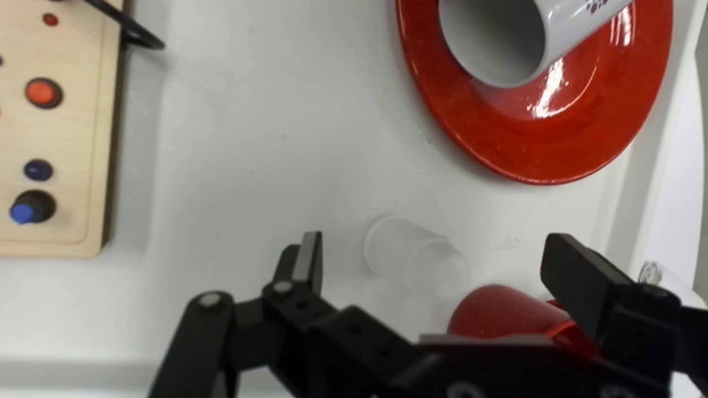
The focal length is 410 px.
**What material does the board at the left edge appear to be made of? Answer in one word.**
Wood

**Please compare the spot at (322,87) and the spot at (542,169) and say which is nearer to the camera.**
The spot at (322,87)

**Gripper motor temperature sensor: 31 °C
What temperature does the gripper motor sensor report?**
The gripper motor sensor reports 31 °C.

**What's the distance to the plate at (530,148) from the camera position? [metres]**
About 0.302 m

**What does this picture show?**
A black robot gripper is above a white surface holding a red plate with a white cup on it, a translucent cylindrical object, a red rounded object and part of a wooden board with coloured pegs.

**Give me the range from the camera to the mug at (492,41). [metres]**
About 0.276 m

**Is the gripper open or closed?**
The gripper is open.

